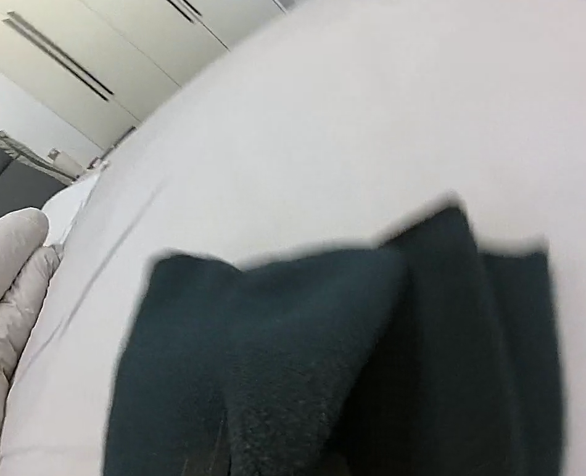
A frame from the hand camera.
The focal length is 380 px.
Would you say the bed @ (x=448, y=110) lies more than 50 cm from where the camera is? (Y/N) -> N
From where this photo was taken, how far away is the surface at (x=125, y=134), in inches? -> Looks like 90.3 in.
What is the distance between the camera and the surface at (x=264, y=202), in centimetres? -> I'd say 34.9 cm.
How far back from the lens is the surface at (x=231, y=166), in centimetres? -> About 46.5 cm from the camera.
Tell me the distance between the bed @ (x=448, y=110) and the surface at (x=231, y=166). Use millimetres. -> The distance is about 280 mm.
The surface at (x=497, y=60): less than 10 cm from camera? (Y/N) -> N
